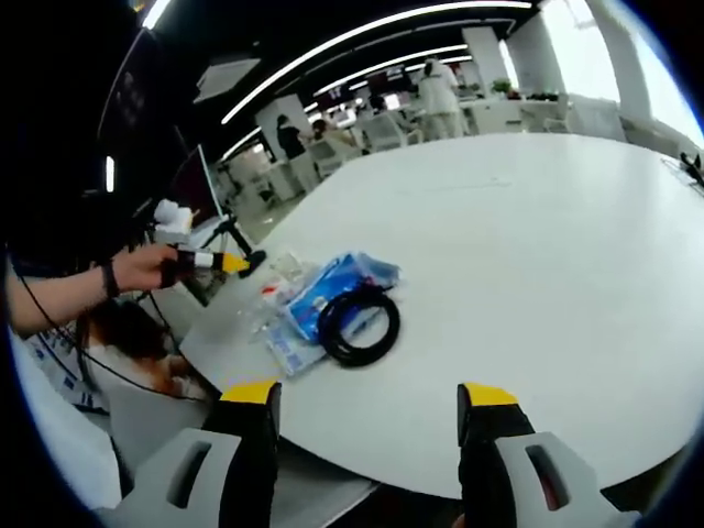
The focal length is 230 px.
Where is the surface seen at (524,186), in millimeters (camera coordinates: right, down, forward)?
(365, -201, 409)

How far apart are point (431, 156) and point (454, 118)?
2.092 meters

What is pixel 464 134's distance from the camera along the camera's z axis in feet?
7.483

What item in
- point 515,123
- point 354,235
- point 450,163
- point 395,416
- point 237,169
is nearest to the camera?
point 395,416

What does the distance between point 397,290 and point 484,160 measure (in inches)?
22.02

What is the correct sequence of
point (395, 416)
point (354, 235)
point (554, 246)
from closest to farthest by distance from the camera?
point (395, 416), point (554, 246), point (354, 235)

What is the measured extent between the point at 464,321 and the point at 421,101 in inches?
112.67

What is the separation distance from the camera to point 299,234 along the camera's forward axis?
631 millimetres

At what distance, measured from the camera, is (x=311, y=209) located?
763 millimetres

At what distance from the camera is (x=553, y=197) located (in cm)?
34.3

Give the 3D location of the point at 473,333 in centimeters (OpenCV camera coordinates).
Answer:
(12.4, 6.6, 23.5)

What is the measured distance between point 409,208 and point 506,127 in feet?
10.014

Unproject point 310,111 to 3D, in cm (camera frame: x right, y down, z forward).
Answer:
(-114.0, -354.5, 404.9)

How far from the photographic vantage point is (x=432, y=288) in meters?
0.308

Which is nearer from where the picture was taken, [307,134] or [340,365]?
[340,365]

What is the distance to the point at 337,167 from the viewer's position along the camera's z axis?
9.008 feet

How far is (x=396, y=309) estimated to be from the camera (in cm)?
28.4

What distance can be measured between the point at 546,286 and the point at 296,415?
35.0 centimetres

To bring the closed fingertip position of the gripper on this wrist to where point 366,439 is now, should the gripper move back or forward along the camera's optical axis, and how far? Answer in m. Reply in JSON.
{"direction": "forward", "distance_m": 0.063}

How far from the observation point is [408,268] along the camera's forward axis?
357mm

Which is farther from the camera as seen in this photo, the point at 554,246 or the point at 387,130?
the point at 387,130

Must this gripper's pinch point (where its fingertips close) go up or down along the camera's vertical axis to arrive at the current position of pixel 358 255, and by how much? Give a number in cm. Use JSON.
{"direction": "up", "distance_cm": 8.4}

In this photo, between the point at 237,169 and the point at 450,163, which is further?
the point at 237,169

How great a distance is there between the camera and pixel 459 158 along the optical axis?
2.143 ft

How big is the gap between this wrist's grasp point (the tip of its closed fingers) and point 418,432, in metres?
0.115

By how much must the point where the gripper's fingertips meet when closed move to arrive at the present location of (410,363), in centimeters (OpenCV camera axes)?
(4.1, 4.2, 11.3)

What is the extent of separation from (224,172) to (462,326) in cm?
539.1
